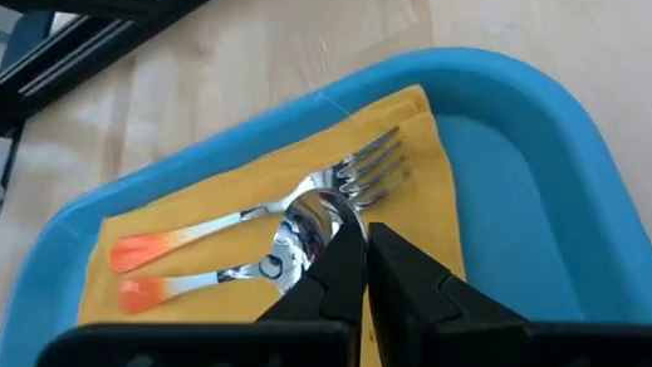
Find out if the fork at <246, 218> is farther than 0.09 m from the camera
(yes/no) yes
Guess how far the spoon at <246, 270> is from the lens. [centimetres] ~19.7 cm
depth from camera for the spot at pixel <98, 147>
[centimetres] ~33.0 cm
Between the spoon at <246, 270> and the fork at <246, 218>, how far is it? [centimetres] ~2.7 cm
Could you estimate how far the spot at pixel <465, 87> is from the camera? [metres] ~0.164 m
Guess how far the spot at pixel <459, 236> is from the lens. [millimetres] ~146 mm
